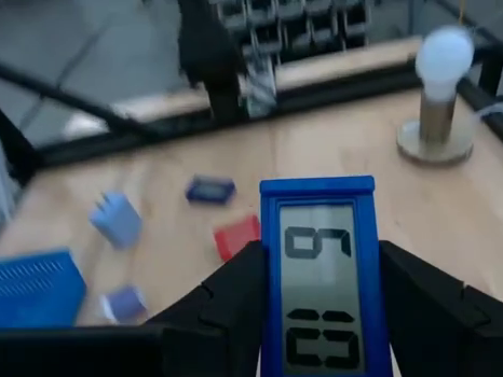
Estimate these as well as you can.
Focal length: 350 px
How wide does the hand have to open to take the small blue block @ x=114, y=219? (Unit: meters)
0.065 metres

Could you check which is nearer to the camera, the grey digit display @ x=321, y=305 or the small blue block @ x=114, y=219?
The grey digit display

Give me the depth of the red block @ x=236, y=233. (Unit: meters)
0.396 metres

If you measured straight from the red block @ x=236, y=233 to the grey digit display @ x=321, y=305 with a ruler, what would you get? (Unit: meters)
0.307 metres

